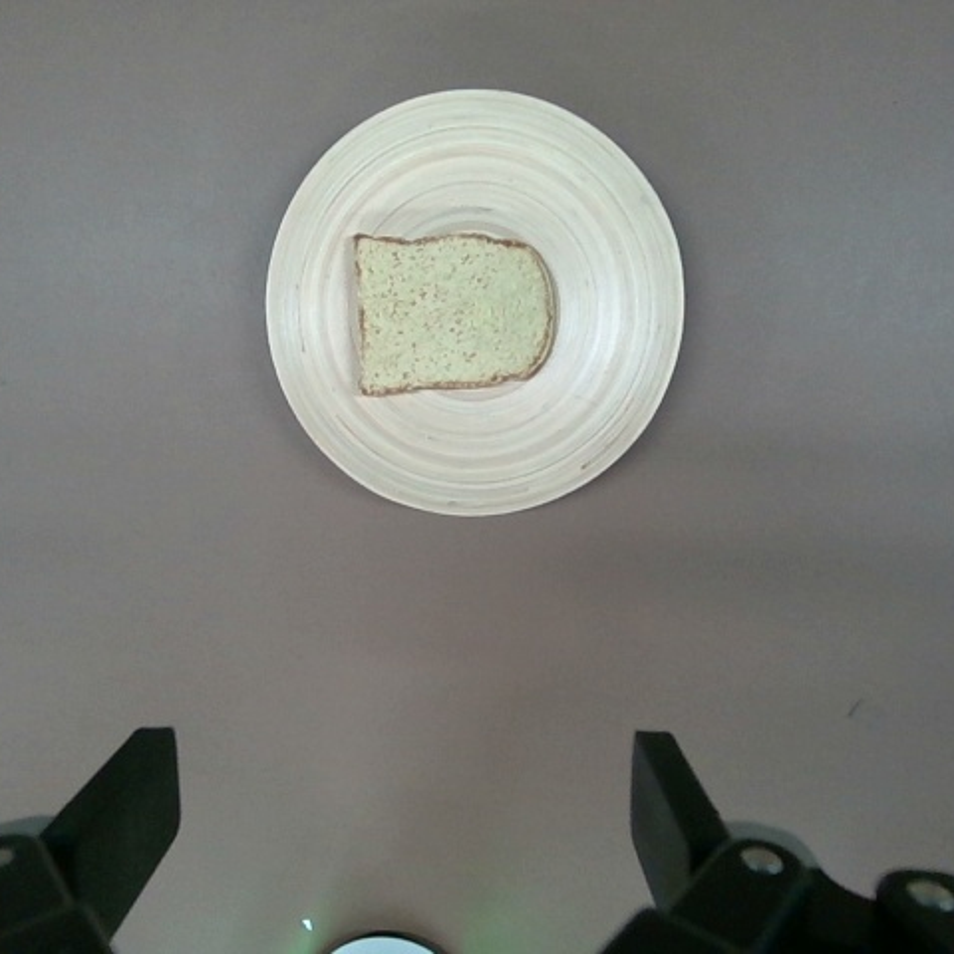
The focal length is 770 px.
The tool-frame vertical offset from the gripper line to the plate at <607, 360> comes out to 11.8 cm up.
With respect to the fingers, the plate at <607, 360> is located on the right.
Along the tool axis, the plate at <607, 360> sits beyond the tool tip by 41.6 cm.
